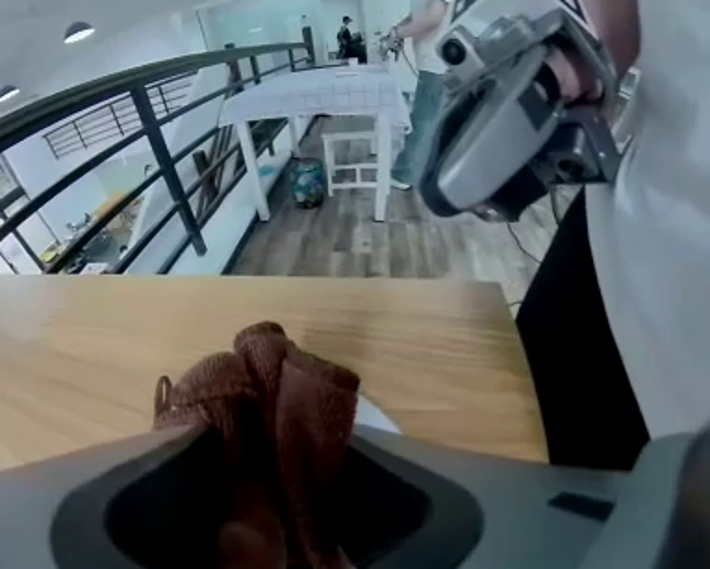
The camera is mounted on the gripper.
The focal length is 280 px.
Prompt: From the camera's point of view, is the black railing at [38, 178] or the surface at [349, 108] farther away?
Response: the black railing at [38, 178]

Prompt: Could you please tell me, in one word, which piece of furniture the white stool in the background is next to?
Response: Table

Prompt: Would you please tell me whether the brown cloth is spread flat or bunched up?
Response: The brown cloth is bunched up.

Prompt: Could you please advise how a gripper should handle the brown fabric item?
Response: Please grip a fold of the fabric securely and lift it slowly so that it doesn't slip or snag.

